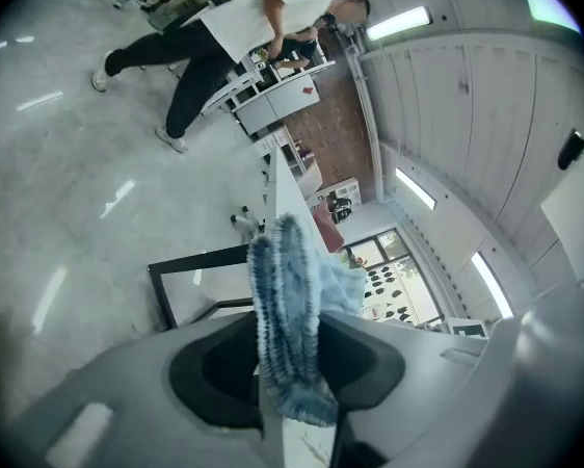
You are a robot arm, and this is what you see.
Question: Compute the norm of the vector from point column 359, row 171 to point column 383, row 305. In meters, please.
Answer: approx. 3.412 m

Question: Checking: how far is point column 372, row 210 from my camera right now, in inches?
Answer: approx. 182.5 in

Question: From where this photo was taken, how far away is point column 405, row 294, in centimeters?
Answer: approx. 311.5 cm

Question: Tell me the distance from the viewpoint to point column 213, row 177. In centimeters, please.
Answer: approx. 133.9 cm

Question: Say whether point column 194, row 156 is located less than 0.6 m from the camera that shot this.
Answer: no

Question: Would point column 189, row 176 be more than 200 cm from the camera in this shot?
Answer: no

